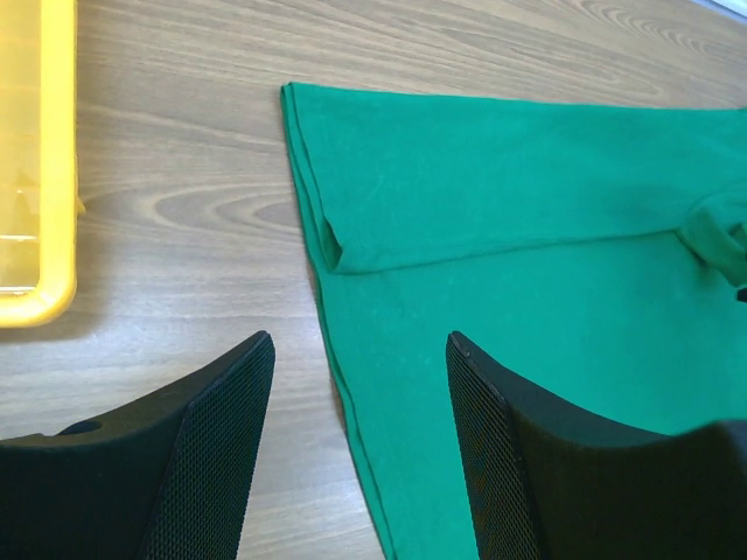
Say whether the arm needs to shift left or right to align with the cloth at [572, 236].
right

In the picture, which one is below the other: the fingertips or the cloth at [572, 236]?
the fingertips

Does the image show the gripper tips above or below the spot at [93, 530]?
above

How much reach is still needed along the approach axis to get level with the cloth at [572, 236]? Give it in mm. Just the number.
203

